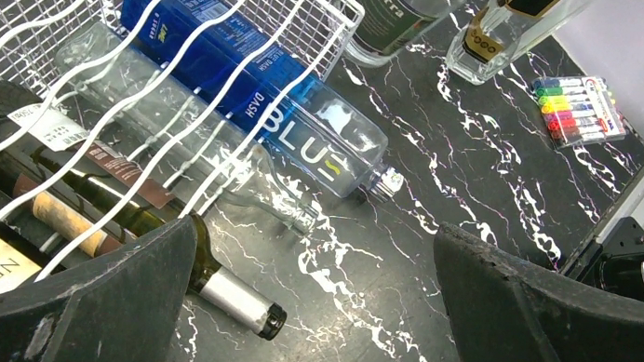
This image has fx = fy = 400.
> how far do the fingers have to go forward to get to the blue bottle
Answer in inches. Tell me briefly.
7 inches in the pointing direction.
